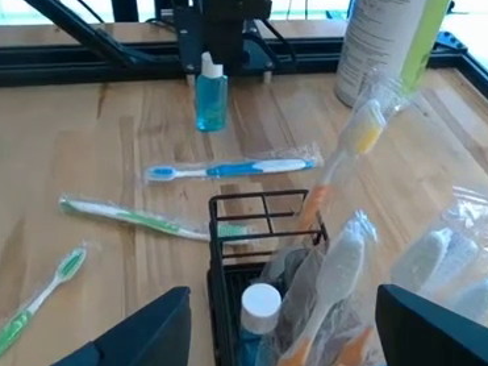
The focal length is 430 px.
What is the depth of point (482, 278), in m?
0.165
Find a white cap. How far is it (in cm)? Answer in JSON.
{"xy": [258, 304], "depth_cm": 24.1}
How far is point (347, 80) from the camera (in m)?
0.552
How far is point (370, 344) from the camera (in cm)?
20.4
